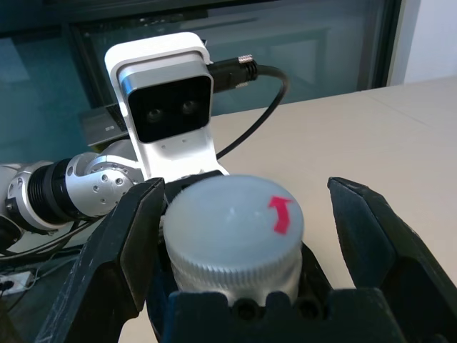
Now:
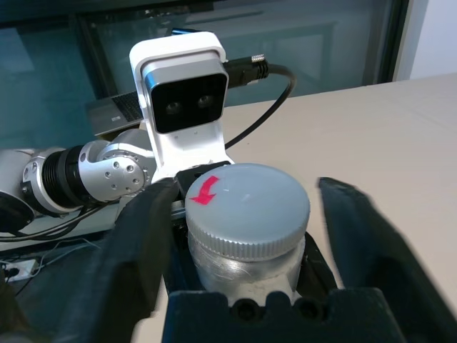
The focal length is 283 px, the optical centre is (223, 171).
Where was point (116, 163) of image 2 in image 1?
[104, 176]
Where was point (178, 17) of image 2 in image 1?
[173, 24]
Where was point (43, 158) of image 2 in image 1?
[29, 173]
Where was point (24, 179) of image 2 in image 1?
[9, 196]
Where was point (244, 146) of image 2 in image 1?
[239, 155]
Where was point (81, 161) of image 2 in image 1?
[68, 175]
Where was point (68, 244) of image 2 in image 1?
[63, 255]
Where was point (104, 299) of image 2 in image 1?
on the gripper
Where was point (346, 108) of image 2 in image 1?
[342, 114]
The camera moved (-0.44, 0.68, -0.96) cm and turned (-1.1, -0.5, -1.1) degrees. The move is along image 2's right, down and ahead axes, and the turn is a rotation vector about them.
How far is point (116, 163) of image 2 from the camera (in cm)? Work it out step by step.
Same point in image 1: (104, 176)
Lens distortion: small
Without the rotation = (104, 176) rotated by (1.1, 0.5, 1.1) degrees = (107, 168)
Shift in x = 107 - 116 = -9 px, too small to triangulate
Depth ≈ 25.5 cm
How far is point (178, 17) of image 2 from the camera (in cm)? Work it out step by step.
Same point in image 1: (173, 24)
Lens distortion: small
Without the rotation = (173, 24) rotated by (1.1, 0.5, 1.1) degrees = (178, 16)
Shift in y = 16 - 17 = -1 px, too small to triangulate
Depth ≈ 119.6 cm
